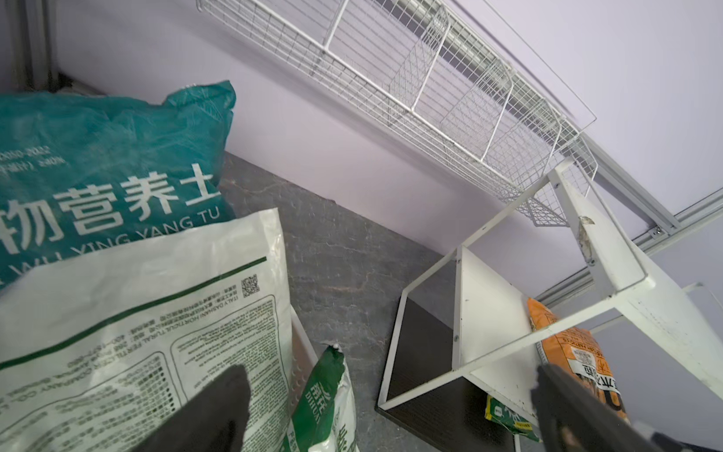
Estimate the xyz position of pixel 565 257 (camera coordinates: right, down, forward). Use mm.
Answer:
(547, 79, 747)

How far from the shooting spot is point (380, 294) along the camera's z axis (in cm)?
56.2

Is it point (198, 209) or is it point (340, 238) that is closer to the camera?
point (198, 209)

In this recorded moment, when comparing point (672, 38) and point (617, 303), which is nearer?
point (617, 303)

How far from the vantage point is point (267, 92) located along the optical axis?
19.56 inches

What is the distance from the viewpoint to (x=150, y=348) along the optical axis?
19.8 cm

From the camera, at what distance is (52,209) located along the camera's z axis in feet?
0.675

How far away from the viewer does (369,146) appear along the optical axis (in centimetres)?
56.0

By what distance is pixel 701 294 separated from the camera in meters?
0.586

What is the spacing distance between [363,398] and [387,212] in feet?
1.143

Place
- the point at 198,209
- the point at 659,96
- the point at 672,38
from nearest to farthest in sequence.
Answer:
the point at 198,209 < the point at 672,38 < the point at 659,96

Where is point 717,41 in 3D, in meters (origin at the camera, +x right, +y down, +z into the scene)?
(0.540, -0.261, 0.387)

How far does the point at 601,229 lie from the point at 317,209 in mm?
460

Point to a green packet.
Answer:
(510,419)

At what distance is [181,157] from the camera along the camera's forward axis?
0.774 feet

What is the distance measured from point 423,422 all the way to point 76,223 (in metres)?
0.463

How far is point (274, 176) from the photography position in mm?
589

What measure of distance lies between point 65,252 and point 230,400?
0.194m
